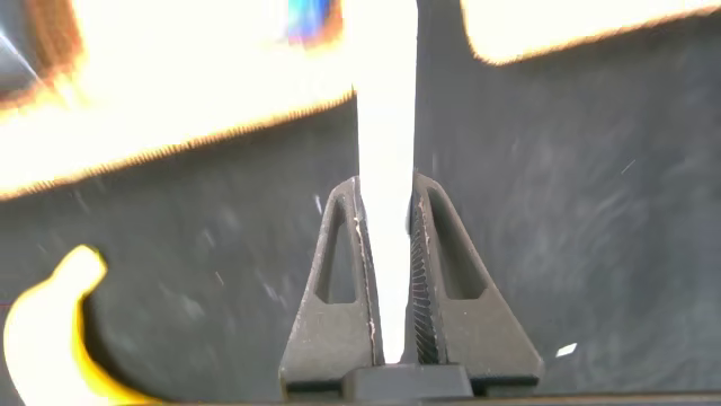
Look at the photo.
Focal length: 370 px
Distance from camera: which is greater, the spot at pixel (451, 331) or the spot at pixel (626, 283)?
spot at pixel (626, 283)
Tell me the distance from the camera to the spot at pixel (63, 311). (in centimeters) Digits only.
23.1
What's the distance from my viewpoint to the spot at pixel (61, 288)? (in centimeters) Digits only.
24.0
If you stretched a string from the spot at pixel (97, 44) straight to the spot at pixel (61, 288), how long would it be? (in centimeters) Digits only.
16.0
